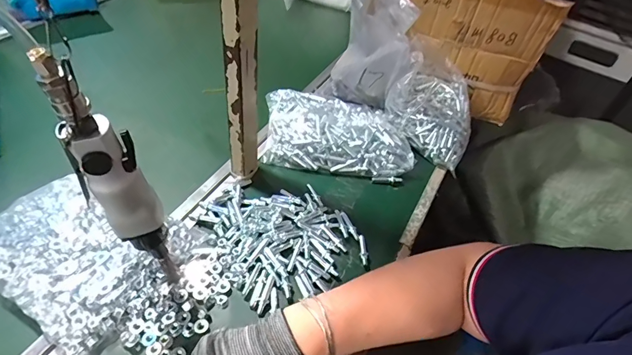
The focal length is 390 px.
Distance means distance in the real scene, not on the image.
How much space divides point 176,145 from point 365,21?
1.338 ft

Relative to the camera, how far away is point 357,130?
2.274 ft

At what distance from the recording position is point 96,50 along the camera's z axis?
2.843ft

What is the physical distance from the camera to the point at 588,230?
2.915 feet

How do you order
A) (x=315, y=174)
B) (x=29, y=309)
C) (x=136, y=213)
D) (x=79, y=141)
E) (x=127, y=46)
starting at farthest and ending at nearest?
(x=127, y=46), (x=315, y=174), (x=29, y=309), (x=136, y=213), (x=79, y=141)

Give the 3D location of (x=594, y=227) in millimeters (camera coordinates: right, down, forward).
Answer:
(622, 111, 879)

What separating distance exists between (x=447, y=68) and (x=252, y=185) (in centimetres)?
42.9

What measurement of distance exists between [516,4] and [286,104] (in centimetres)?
43.0

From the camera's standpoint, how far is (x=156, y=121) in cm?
69.6

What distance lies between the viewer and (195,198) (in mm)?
595

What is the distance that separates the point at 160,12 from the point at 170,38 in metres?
0.144

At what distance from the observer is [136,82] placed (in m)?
0.783

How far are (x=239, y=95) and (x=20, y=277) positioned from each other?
337 millimetres

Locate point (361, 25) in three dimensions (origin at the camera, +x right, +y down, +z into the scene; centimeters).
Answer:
(8.3, -28.0, 72.2)

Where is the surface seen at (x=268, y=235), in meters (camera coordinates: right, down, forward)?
(-0.067, 0.081, 0.550)

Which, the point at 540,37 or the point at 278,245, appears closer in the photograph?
the point at 278,245

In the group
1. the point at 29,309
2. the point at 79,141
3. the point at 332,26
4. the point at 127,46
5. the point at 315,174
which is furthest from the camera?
the point at 332,26

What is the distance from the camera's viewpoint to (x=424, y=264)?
0.399m

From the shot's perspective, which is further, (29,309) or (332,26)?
(332,26)

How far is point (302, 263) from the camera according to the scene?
0.538m

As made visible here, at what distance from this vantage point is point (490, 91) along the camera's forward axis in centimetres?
77.1

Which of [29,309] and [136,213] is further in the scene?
[29,309]

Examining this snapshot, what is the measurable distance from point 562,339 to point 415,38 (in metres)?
0.571
